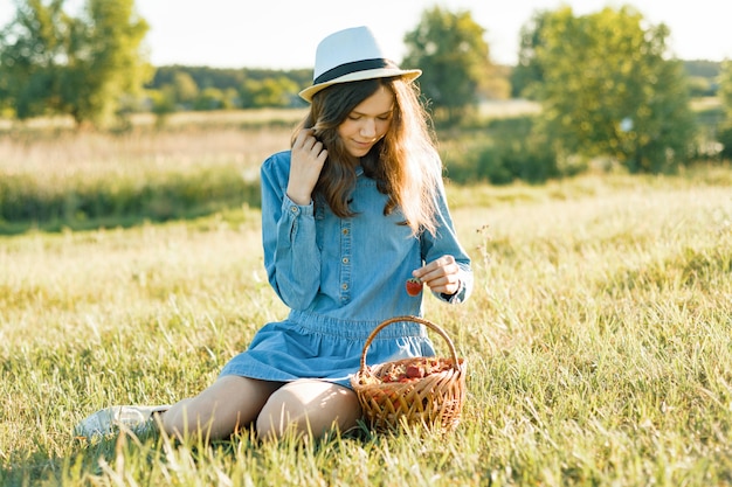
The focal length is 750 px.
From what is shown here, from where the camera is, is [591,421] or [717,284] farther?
[717,284]

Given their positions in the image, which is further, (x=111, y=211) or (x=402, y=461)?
(x=111, y=211)

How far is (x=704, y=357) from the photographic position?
2752 millimetres

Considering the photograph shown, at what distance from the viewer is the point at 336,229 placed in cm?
296

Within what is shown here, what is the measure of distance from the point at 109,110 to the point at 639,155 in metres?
18.1

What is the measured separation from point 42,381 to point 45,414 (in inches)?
21.1

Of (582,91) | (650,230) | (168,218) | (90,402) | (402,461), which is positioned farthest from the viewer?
(582,91)

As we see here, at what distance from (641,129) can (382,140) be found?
14.4m

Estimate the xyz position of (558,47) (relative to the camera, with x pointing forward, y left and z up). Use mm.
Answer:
(17234, -4421, 4515)

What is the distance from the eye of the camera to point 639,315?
3.48 m

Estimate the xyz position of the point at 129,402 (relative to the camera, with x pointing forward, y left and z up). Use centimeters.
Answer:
(321, 101, -68)

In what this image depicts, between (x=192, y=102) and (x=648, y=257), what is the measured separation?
167ft

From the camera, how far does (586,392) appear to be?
272 centimetres

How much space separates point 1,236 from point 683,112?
1332 centimetres

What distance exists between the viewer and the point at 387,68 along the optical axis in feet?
9.16

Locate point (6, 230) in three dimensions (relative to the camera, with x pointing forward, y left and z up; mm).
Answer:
(10438, 5005, 179)

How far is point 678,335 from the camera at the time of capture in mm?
3107

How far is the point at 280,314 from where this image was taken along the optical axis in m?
4.07

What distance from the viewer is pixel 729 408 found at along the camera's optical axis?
7.55 ft

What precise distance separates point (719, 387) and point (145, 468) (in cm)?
185

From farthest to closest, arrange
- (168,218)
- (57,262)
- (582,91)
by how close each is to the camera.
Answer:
(582,91), (168,218), (57,262)

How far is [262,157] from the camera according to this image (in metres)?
14.4

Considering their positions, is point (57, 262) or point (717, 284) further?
point (57, 262)
